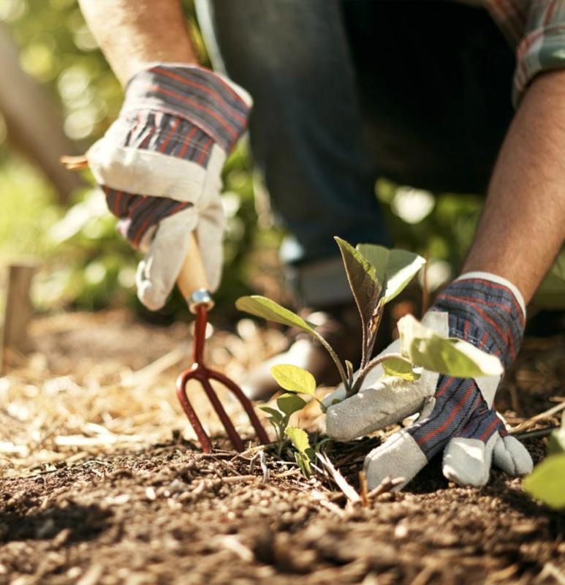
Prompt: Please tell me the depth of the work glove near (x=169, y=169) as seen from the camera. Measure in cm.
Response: About 93.7 cm.

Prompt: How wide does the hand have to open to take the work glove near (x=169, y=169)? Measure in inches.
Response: About 4.5 in.

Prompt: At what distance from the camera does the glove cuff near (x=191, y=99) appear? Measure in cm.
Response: About 96.4 cm.

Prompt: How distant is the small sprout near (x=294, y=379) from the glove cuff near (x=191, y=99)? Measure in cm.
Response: About 27.7 cm.

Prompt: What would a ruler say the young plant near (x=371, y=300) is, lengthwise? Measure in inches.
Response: About 8.2 in.

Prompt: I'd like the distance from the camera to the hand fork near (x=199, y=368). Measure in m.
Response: About 0.949 m.

